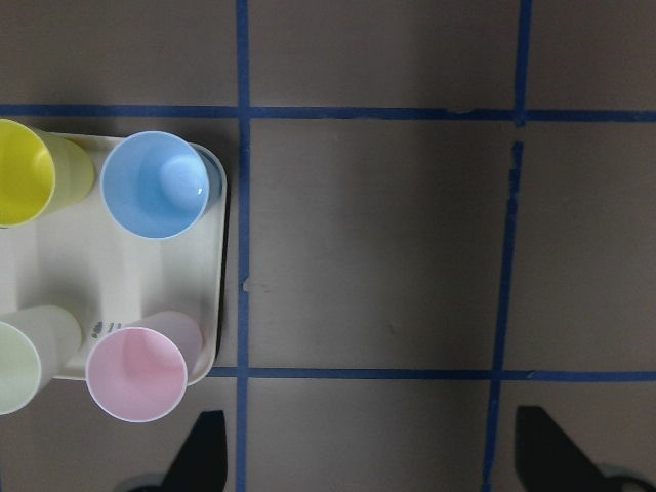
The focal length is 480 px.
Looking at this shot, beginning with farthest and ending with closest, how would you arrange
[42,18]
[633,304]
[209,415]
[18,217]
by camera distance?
[633,304] > [42,18] > [18,217] > [209,415]

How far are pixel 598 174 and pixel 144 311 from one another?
42.6cm

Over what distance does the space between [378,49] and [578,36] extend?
0.553 ft

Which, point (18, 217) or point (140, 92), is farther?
point (140, 92)

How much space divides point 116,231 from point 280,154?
0.528 ft

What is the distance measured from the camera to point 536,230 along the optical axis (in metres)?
0.433

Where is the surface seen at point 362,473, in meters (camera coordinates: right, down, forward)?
(0.026, 0.226, 0.474)

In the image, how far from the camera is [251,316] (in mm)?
442

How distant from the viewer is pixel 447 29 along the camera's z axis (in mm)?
398

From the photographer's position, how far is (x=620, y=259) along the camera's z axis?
0.439 m

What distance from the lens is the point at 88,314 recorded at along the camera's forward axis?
1.433 ft

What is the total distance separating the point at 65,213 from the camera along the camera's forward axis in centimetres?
42.1

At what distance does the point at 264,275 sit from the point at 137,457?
22.2 cm

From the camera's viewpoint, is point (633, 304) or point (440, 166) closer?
point (440, 166)

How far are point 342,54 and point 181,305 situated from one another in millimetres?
262

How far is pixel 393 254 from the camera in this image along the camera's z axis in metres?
0.434

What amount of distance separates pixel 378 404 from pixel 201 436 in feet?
1.198

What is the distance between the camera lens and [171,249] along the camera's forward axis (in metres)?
0.426

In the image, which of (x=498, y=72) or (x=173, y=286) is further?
(x=173, y=286)

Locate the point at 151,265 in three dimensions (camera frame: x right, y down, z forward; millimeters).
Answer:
(-166, 18, 429)

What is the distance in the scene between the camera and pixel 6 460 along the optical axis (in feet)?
1.510

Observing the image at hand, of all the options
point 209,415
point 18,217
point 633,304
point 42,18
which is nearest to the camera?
point 209,415

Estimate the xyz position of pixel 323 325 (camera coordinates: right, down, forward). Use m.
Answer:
(-0.012, 0.074, 0.446)
